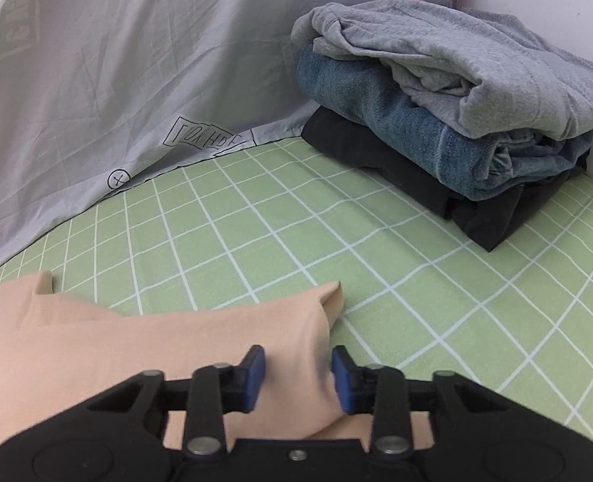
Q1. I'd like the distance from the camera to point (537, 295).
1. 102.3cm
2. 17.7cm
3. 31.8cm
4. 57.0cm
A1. 2

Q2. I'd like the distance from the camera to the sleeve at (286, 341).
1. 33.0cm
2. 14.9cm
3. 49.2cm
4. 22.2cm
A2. 2

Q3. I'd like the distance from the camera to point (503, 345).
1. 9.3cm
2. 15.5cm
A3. 2

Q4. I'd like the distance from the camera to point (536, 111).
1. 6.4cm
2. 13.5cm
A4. 2

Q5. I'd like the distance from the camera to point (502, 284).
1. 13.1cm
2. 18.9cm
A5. 2

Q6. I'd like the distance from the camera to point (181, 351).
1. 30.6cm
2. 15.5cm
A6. 2

